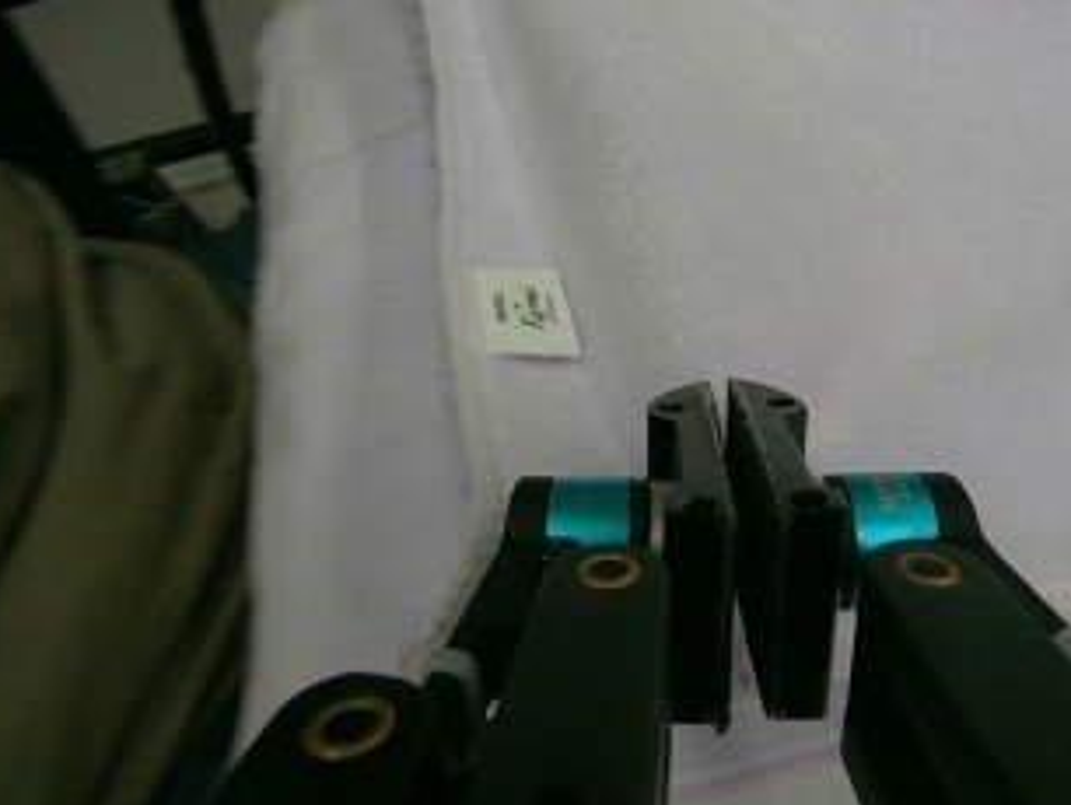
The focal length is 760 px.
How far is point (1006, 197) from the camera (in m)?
0.21
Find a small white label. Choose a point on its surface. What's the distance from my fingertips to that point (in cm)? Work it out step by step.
Where the fingertips would meet: at (699, 463), depth ≈ 11.2 cm
Small white label: at (526, 313), depth ≈ 20.2 cm
Ahead = object depth − fingertip depth = 20.2 − 11.2 = 9.0 cm
Right of the fingertips ≈ -3.9 cm
Down from the fingertips ≈ -3.5 cm
Distance = √(ahead² + right² + down²) = √(9.0² + (-3.9)² + (-3.5)²) = 10.4 cm
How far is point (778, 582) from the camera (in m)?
0.08
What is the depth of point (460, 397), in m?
0.20
